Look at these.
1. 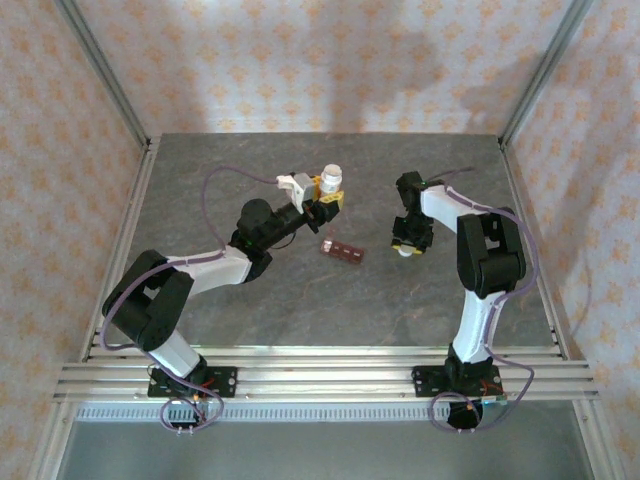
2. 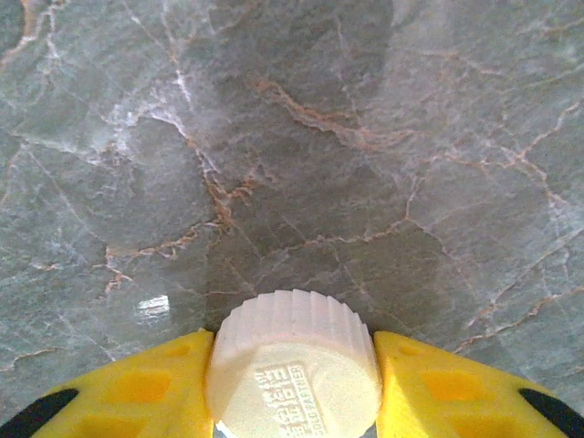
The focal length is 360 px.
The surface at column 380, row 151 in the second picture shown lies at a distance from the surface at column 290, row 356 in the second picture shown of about 1.8 inches.
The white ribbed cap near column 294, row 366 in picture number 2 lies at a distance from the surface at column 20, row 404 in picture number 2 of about 3.5 inches.
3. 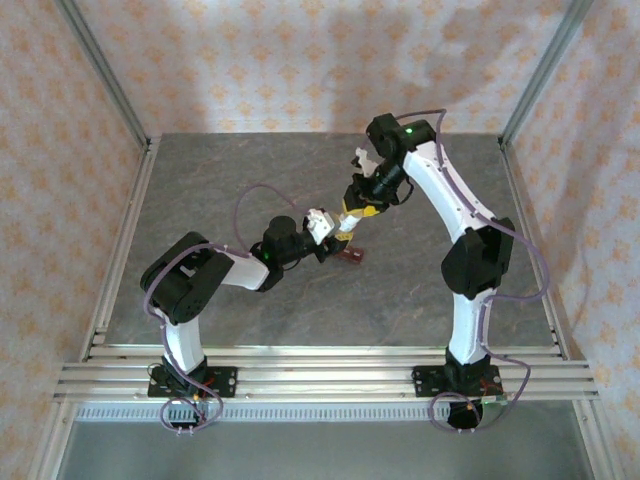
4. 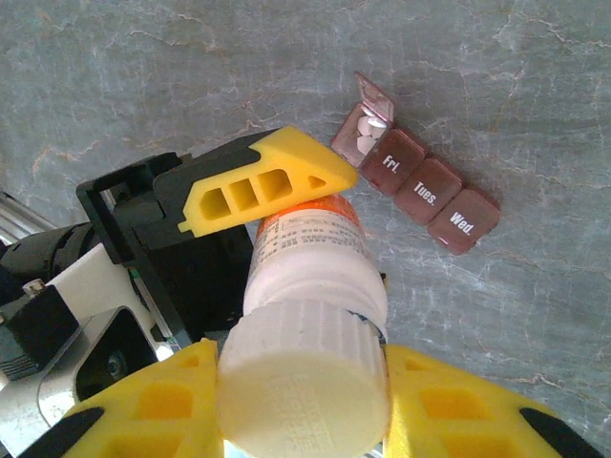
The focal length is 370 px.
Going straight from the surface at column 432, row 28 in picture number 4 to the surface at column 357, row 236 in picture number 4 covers 6.5 inches.
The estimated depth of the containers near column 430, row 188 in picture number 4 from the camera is 9.1 inches.
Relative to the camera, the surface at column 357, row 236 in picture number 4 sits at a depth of 4.8 inches.
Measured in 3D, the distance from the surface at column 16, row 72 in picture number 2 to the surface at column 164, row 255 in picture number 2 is 1.8 inches.
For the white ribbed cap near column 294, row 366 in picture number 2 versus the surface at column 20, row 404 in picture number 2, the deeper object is the surface at column 20, row 404 in picture number 2.
